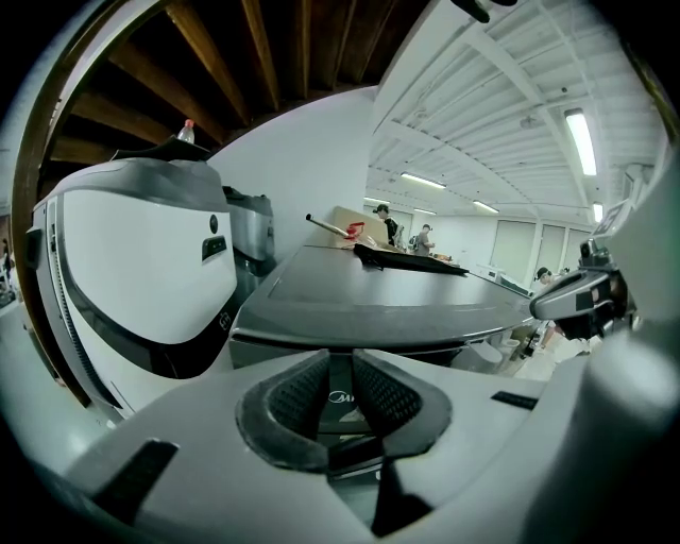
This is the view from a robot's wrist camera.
point [461, 296] distance from viewpoint - 9.0 inches
sensor-to-point [423, 191] distance - 150.2 inches
viewer distance to point [455, 219] - 172.7 inches
the lid at [383, 303] camera range - 7.1 inches
distance point [461, 296] to the lid at [383, 303] - 6.2 inches
point [277, 269] or point [351, 337] in front - point [351, 337]
true distance point [329, 338] to point [455, 219] - 231.5 inches
